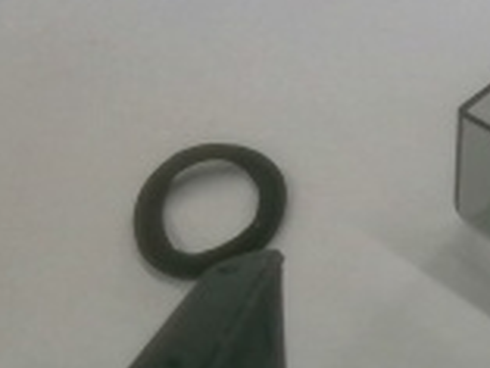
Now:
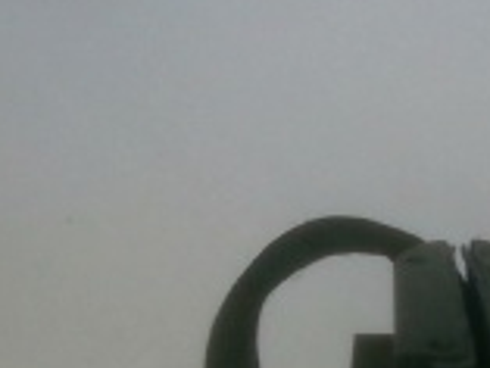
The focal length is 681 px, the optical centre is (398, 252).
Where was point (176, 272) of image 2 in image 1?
[190, 74]
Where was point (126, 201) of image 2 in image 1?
[145, 27]
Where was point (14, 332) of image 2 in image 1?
[50, 112]
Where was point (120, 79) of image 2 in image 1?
out of view
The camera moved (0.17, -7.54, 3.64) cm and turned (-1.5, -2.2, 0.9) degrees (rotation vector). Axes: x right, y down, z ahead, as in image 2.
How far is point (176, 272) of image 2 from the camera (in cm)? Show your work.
Match in image 1: (190, 74)
Lens distortion: small
Without the rotation = (190, 74) rotated by (1.5, 2.2, -0.9) degrees = (214, 60)
Parallax in y = 60 - 272 = -212 px
Pixels from centre = 60 - 252 = -192 px
Depth = (focal length * move down - pixels from centre * move ahead) / parallax = (681 * (-7.54) - (-192) * 3.64) / (-212) = (-5134.74 - (-698.88)) / (-212) = -4435.86 / (-212) = 20.9 cm
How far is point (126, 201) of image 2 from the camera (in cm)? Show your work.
Match in image 1: (145, 27)
Lens distortion: small
Without the rotation = (145, 27) rotated by (1.5, 2.2, -0.9) degrees = (169, 14)
Parallax in y = 14 - 201 = -187 px
Pixels from centre = 14 - 252 = -238 px
Depth = (focal length * move down - pixels from centre * move ahead) / parallax = (681 * (-7.54) - (-238) * 3.64) / (-187) = (-5134.74 - (-866.32)) / (-187) = -4268.42 / (-187) = 22.8 cm
